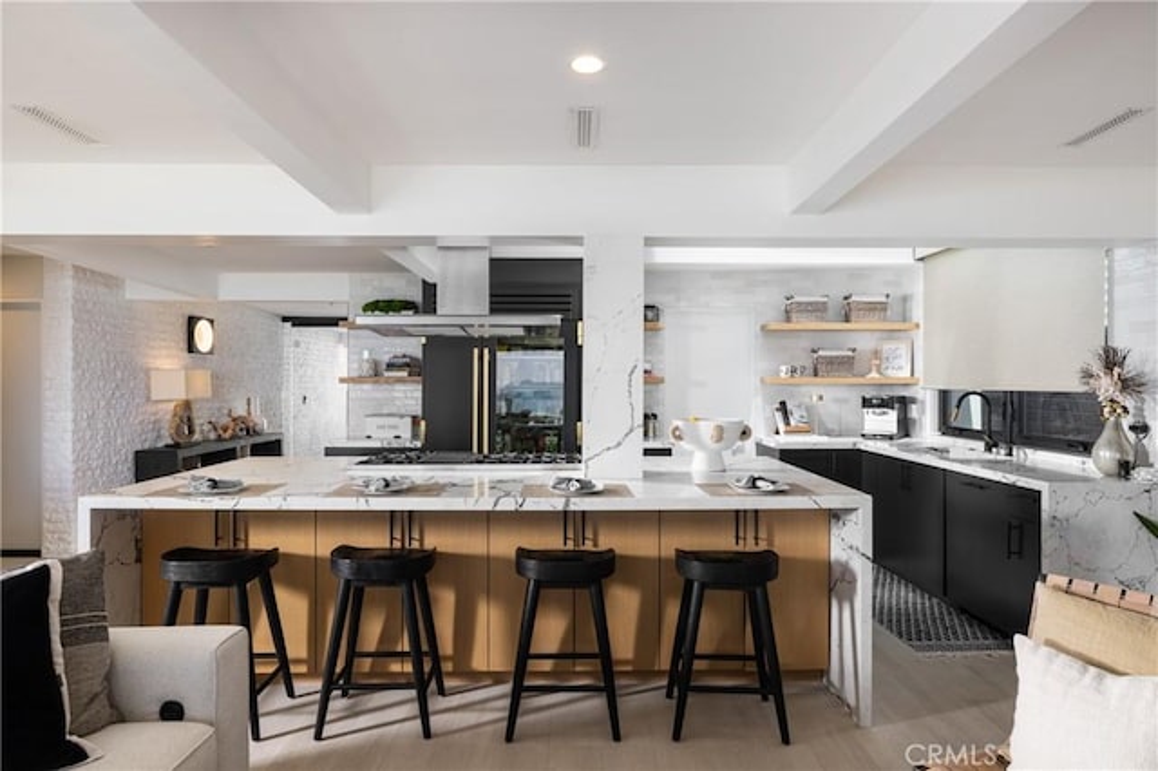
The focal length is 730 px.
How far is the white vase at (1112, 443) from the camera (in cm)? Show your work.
Edges: (1112, 416), (1112, 478)
True size ≈ 31.0 cm
Size in the image = 478 - 416 = 62 px
Distance = focal length * true size / size in the image = 730 * 31.0 / 62 = 365.0 cm
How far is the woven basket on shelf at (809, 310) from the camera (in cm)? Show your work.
Edges: (783, 309), (829, 309)
True size ≈ 37.5 cm
Size in the image = 829 - 783 = 46 px
Distance = focal length * true size / size in the image = 730 * 37.5 / 46 = 595.1 cm
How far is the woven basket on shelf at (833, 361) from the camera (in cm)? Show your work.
Edges: (811, 362), (855, 362)
True size ≈ 36.5 cm
Size in the image = 855 - 811 = 44 px
Distance = focal length * true size / size in the image = 730 * 36.5 / 44 = 605.6 cm
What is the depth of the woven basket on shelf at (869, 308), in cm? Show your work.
Edges: (844, 309), (889, 308)
True size ≈ 36.4 cm
Size in the image = sqrt((889 - 844)^2 + (309 - 308)^2) = 45 px
Distance = focal length * true size / size in the image = 730 * 36.4 / 45 = 590.5 cm
